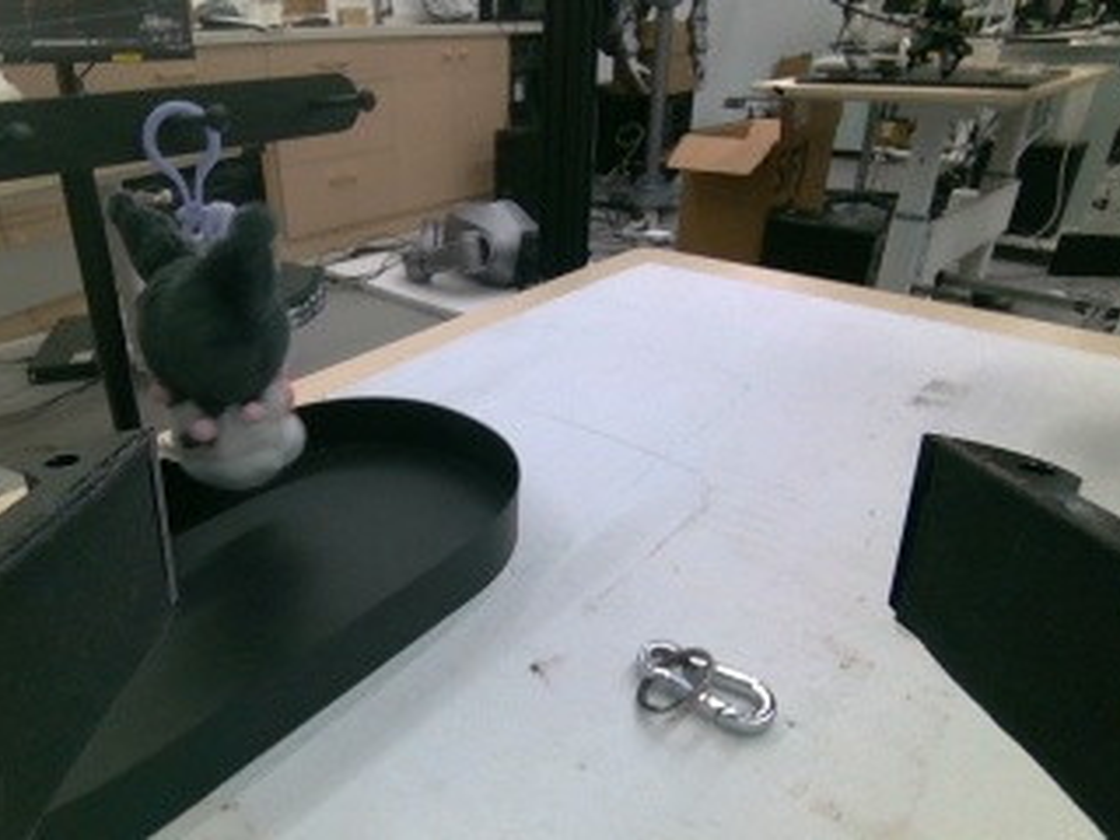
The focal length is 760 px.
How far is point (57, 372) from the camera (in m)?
2.08
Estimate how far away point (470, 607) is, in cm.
31.2
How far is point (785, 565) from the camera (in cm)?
33.1
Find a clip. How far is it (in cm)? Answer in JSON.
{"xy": [684, 677], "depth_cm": 26.9}
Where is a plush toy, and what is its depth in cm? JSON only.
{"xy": [211, 309], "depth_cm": 29.7}
